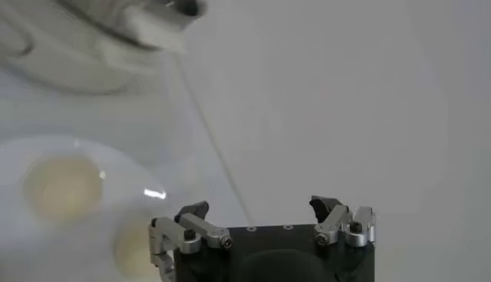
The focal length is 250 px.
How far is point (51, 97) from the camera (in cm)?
38.0
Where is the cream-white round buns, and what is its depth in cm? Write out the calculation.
Position in the image: (63, 188)
Edges: (64, 153), (64, 222)
Apparent span = 222 - 153 = 69 px
Actual span ~ 9.2 cm
Distance from the camera = focal length * actual span / apparent span = 250 * 9.2 / 69 = 33.3 cm
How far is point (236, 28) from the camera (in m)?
0.59
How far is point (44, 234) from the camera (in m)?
0.29
